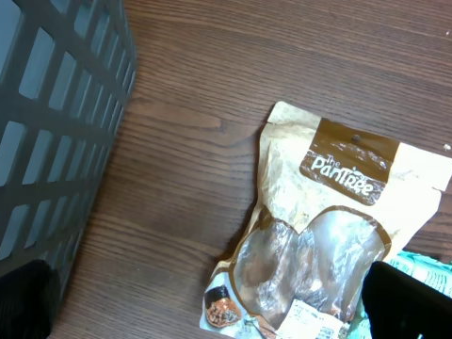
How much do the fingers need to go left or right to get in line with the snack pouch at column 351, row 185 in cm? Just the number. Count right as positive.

12.9

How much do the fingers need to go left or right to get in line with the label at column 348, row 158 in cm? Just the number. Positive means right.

12.8

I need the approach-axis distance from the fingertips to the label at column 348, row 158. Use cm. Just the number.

16.9

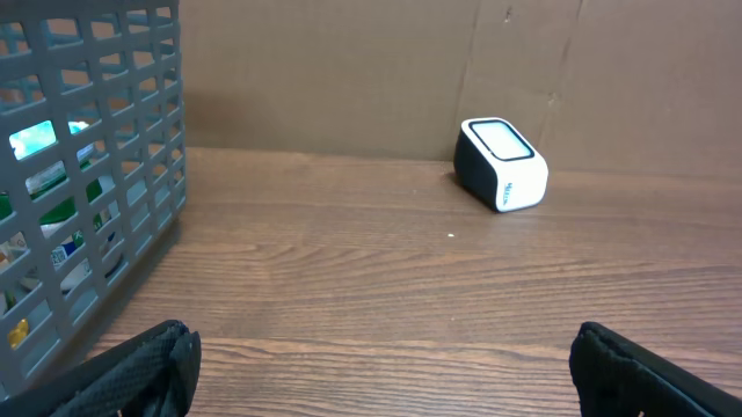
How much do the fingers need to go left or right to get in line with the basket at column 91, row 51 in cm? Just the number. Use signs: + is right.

-15.9

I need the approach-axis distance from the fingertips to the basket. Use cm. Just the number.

15.7

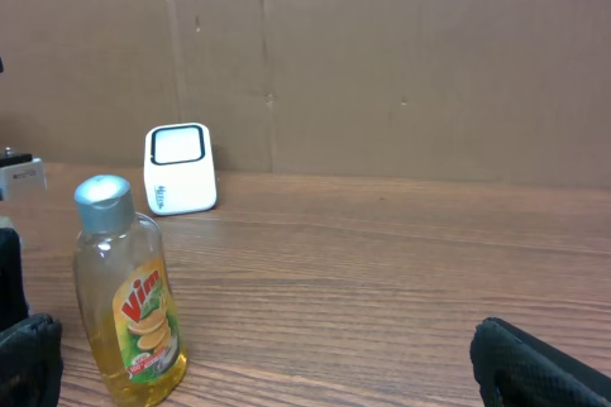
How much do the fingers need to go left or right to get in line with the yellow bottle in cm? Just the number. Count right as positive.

-9.3

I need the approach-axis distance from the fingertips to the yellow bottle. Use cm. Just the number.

12.5

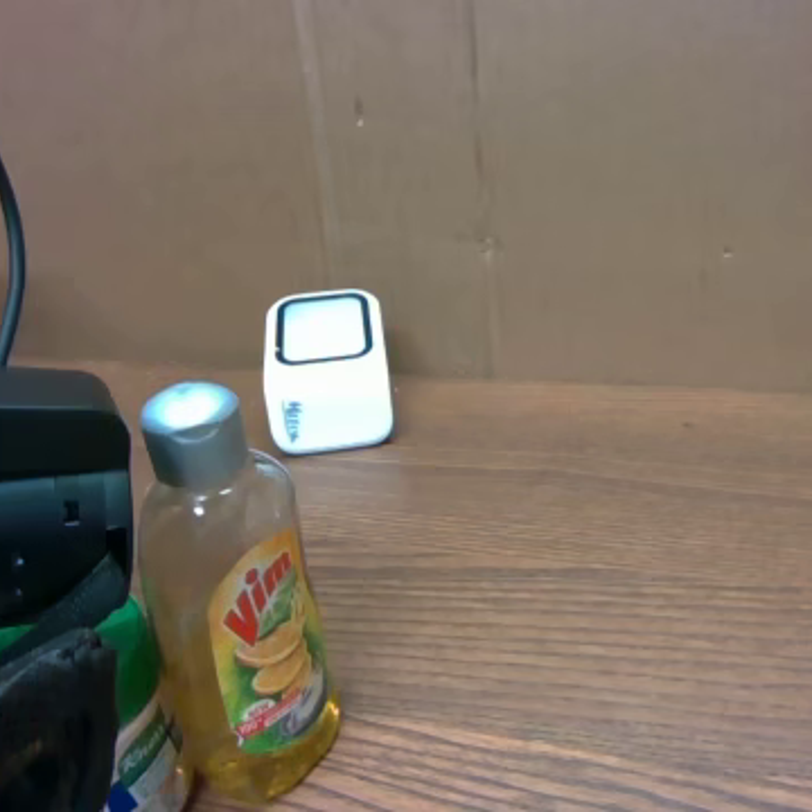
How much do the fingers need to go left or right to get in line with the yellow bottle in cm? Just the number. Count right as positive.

-9.5

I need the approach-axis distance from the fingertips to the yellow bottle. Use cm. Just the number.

13.0

